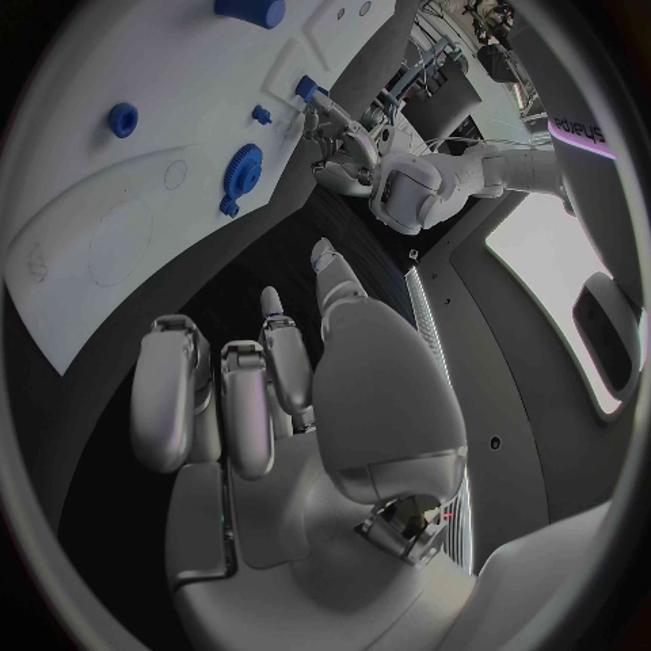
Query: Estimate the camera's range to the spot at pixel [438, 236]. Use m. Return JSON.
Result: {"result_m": 2.603}
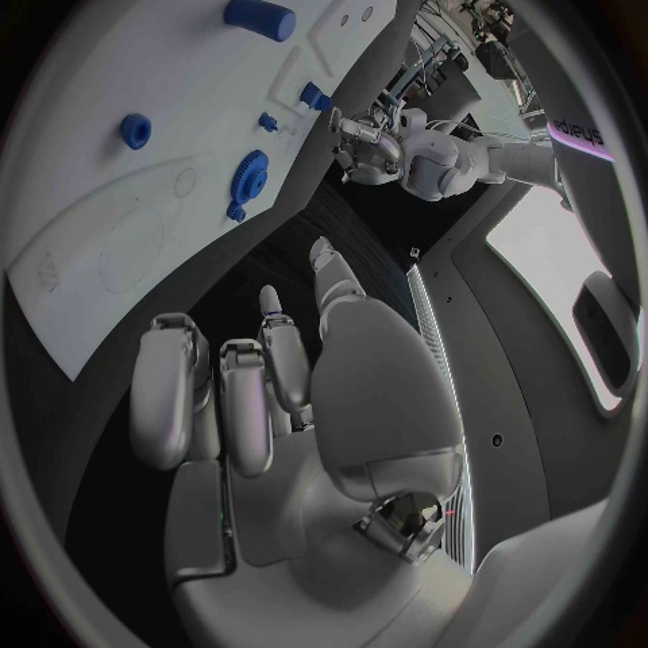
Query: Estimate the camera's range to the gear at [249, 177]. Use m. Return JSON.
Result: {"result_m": 0.178}
